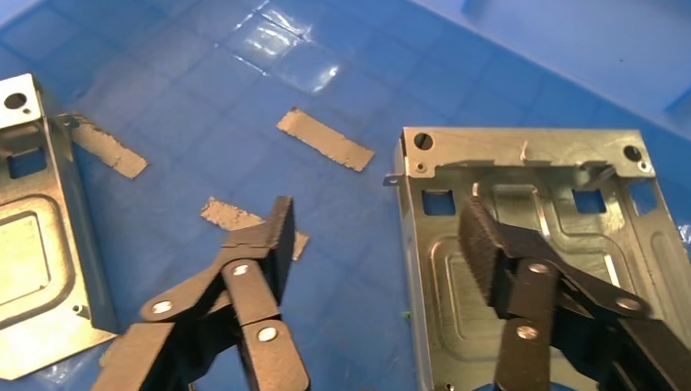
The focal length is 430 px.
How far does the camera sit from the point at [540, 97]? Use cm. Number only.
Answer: 29
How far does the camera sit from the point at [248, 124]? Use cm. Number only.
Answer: 26
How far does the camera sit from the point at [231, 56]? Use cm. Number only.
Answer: 28
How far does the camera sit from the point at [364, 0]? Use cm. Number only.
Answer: 31
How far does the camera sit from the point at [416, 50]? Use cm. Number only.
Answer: 29
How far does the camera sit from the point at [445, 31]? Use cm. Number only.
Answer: 31
